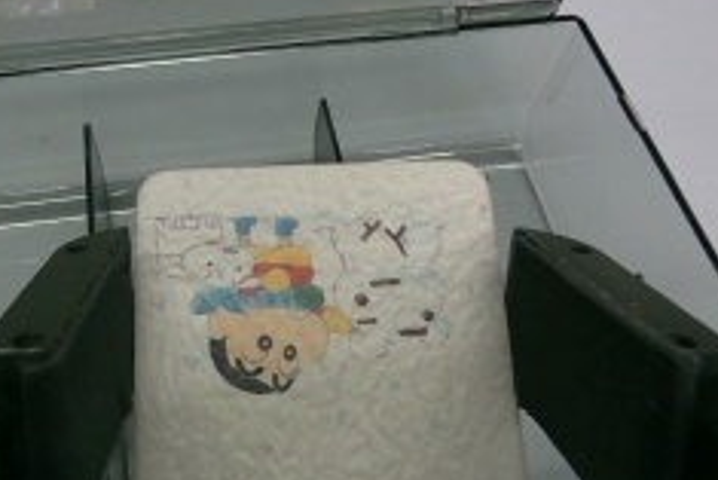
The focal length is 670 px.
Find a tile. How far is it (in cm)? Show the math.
Location: (328, 353)
Edge pixels: (135, 361), (507, 348)
Size in pixels = sqrt((507 - 135)^2 + (361 - 348)^2) = 372 px
Real size: about 5.1 cm
Depth = focal length * real size / size in pixels = 670 * 5.1 / 372 = 9.2 cm
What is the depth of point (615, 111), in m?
0.146
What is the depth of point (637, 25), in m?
0.226
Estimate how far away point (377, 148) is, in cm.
18.8
